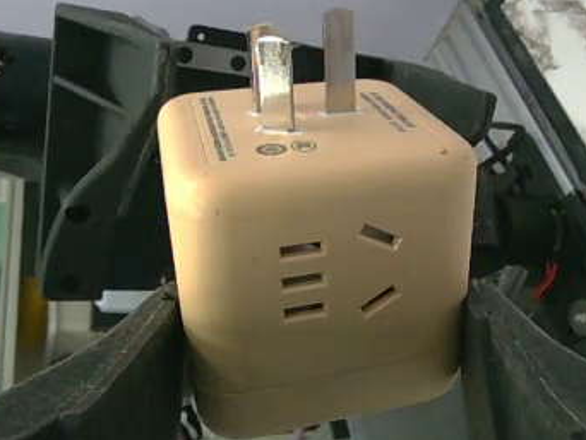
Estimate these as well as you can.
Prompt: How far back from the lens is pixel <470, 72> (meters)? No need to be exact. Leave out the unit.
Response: 0.71

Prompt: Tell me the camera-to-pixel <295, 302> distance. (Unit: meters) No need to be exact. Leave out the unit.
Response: 0.12

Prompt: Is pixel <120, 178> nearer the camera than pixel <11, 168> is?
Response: Yes

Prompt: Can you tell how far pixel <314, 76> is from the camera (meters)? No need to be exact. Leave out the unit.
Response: 0.26

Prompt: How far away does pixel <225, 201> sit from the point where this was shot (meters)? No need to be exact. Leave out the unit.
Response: 0.11

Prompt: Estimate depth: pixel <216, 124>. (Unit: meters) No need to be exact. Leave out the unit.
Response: 0.13

